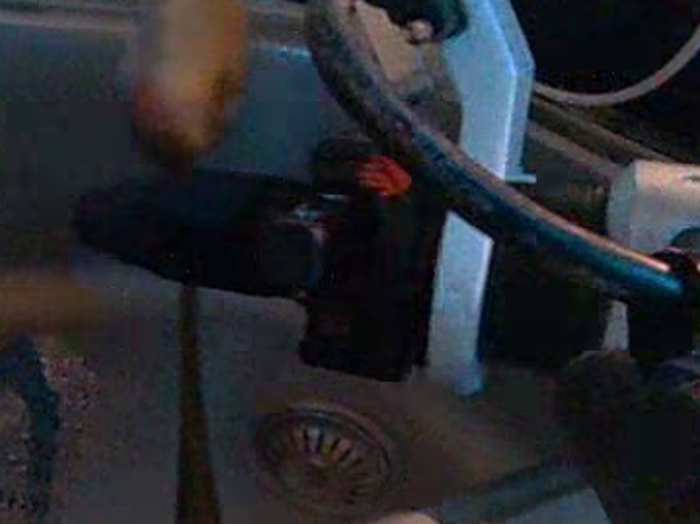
The sink drain: how wide? Give it in cm.
7.4

